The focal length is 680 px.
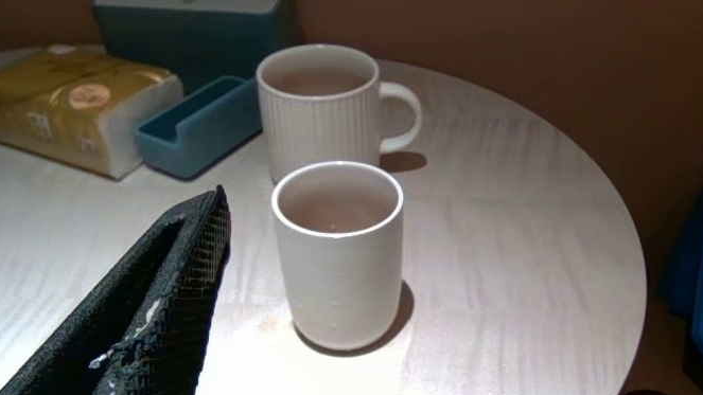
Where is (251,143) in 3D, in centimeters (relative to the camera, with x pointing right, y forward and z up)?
(-8.4, 62.4, 4.6)

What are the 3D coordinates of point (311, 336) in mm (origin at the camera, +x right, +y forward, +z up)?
(-23, 416, -85)

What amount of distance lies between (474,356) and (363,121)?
0.651 feet

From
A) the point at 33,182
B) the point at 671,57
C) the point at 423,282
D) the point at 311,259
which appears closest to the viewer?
the point at 311,259

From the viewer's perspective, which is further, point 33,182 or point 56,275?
point 33,182

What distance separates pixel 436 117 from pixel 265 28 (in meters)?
0.173

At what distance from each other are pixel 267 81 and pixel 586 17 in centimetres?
36.9

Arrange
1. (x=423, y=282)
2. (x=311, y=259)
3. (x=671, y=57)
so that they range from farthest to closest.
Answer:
(x=671, y=57)
(x=423, y=282)
(x=311, y=259)

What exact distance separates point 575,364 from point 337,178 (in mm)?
184

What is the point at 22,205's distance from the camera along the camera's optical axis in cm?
56.0

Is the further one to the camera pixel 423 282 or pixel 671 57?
pixel 671 57

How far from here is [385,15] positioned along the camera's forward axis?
73.9 cm

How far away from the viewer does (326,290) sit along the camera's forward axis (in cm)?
38.0

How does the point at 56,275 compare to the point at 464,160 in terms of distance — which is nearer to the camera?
the point at 56,275

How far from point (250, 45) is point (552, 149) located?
0.289m

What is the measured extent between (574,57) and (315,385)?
505mm

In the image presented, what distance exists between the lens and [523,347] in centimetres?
41.3

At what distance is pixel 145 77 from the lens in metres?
0.596

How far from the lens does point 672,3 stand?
68.4cm

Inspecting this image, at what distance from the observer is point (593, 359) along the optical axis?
39.8cm

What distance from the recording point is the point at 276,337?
0.439 m

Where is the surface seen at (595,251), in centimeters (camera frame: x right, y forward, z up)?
(18.0, 47.8, -4.0)

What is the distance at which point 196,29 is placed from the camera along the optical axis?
0.641 metres
